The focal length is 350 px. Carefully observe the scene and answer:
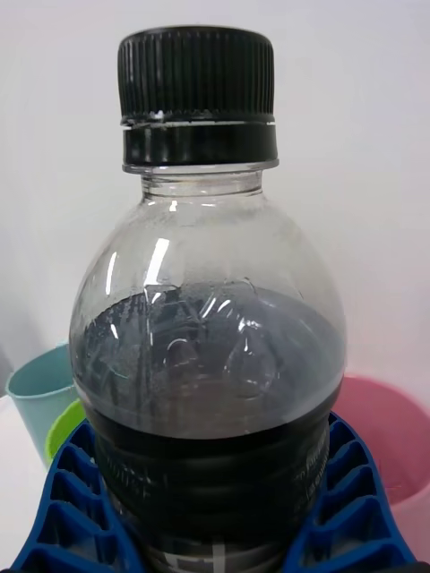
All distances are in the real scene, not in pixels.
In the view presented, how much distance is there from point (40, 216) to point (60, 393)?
1.294 ft

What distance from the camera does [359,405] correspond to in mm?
348

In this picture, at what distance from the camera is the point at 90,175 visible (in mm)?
546

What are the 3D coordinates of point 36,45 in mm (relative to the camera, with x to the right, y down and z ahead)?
(-262, -366, 521)

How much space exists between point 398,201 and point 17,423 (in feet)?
2.848

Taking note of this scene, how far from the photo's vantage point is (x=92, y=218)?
581 millimetres

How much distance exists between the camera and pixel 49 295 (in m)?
0.790

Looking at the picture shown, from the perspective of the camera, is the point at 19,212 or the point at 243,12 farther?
the point at 19,212

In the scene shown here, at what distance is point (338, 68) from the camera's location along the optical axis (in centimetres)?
27.7

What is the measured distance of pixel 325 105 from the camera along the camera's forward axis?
292 millimetres

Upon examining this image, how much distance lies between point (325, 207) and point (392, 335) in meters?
0.133

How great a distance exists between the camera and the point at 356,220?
30.7cm

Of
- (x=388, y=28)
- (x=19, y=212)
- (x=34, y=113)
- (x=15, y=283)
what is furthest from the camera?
(x=15, y=283)

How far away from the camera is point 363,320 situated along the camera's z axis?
335mm

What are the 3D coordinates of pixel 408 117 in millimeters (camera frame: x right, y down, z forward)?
(147, -127, 258)

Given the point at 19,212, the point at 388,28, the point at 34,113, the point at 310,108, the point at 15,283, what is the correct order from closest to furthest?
the point at 388,28 → the point at 310,108 → the point at 34,113 → the point at 19,212 → the point at 15,283

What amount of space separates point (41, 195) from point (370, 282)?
60.4 centimetres

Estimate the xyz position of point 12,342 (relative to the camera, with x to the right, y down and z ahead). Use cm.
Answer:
(-61.1, 16.4, 107.7)

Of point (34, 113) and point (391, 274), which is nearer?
point (391, 274)

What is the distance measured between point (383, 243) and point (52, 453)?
0.372 meters

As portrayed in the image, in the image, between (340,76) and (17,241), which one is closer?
(340,76)

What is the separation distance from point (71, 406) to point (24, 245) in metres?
0.505

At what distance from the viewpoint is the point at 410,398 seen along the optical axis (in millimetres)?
315
